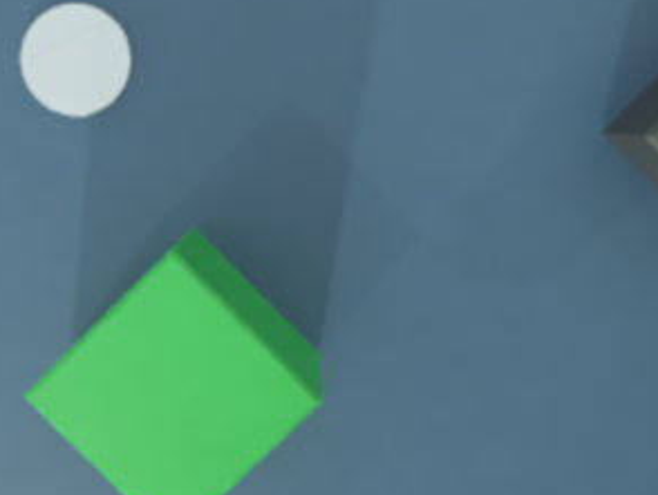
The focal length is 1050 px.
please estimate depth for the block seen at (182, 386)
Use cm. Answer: The block seen at (182, 386) sits about 18.3 cm away.
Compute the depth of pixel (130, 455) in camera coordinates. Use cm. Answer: Maybe 18.5 cm.
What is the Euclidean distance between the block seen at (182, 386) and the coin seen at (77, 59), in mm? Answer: About 73 mm.
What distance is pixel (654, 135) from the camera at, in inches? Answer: Estimated at 7.4 in.
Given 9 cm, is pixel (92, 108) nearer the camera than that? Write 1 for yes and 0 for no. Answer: 0
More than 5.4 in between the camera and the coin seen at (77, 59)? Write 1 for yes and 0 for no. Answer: 1
